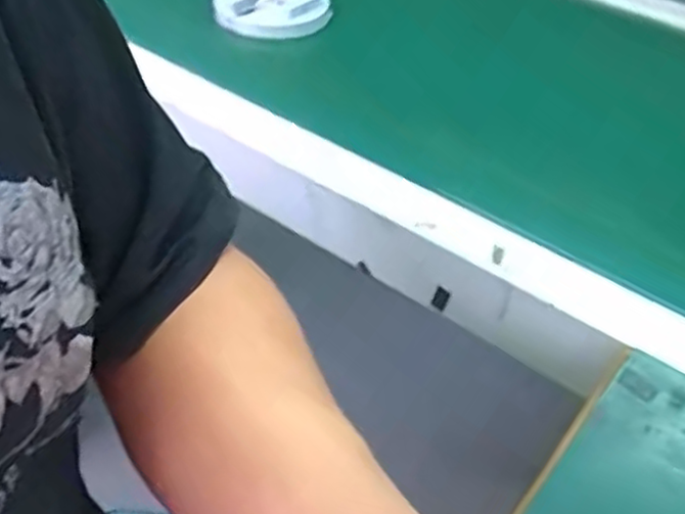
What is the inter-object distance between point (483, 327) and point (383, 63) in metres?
1.019

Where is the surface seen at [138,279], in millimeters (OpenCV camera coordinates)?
(-81, 9, 289)

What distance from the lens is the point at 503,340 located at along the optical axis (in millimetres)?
434

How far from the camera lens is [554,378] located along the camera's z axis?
41.7cm

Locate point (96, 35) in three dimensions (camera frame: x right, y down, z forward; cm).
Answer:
(-9.1, -8.3, 27.1)

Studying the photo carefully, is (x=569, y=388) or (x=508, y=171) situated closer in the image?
(x=569, y=388)

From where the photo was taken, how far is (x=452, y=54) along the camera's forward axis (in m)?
1.158

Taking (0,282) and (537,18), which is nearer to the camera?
(0,282)

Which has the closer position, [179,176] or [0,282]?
[0,282]

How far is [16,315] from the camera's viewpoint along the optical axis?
211mm

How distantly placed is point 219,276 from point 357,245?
0.189 m

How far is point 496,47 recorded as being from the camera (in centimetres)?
103.7

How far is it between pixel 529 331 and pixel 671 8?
0.474 metres

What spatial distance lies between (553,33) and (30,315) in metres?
0.813

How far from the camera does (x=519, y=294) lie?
403 mm

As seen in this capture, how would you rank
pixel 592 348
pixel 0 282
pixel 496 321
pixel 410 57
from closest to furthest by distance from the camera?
pixel 0 282 < pixel 592 348 < pixel 496 321 < pixel 410 57

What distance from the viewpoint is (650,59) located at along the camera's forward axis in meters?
0.740

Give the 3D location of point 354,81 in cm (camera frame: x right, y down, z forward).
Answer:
(2.5, -36.7, 147.6)

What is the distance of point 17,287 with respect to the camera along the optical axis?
0.211 meters

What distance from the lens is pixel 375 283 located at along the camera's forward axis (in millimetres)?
488

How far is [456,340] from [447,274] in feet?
0.174

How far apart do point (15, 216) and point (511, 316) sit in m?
0.288

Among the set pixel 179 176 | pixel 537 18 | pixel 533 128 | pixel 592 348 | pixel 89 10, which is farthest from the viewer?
pixel 533 128
